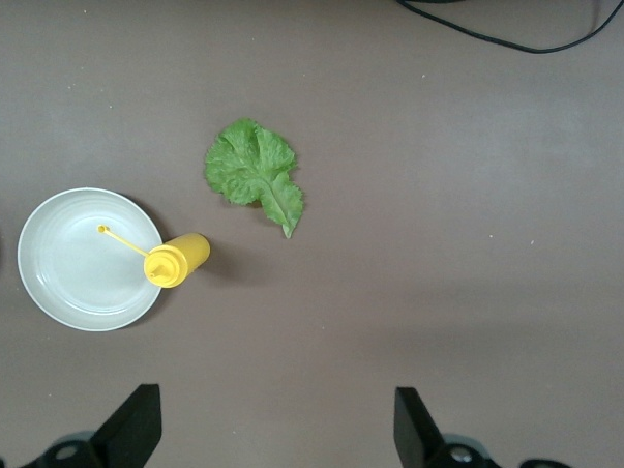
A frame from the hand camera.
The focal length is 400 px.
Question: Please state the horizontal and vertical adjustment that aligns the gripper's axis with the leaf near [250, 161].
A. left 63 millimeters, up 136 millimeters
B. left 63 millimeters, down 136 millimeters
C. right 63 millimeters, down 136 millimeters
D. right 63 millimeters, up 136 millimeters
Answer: A.

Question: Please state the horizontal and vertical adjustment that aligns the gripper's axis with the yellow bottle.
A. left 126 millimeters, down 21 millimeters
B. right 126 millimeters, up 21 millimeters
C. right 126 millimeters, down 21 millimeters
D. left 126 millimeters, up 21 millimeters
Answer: D.

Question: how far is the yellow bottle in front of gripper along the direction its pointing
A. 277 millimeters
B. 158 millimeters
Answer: A.

